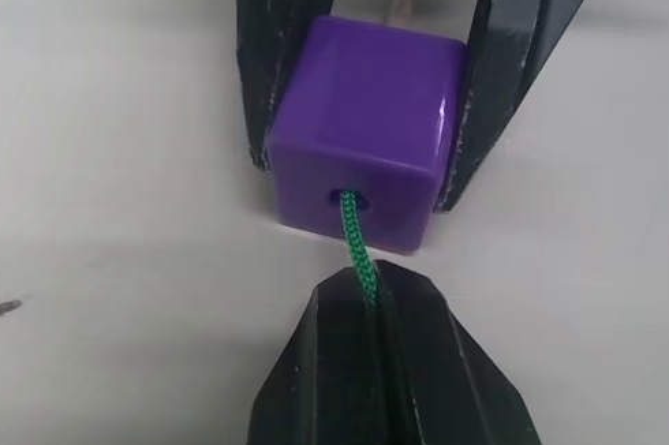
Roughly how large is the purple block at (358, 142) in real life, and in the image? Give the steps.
Physical size ≈ 3.9 cm
Edge pixels: (339, 237), (383, 26)
Apparent size = √((383 - 339)² + (237 - 26)²) = 216 px
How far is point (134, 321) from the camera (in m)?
0.104
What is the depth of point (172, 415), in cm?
9.6
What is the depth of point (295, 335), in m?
0.079
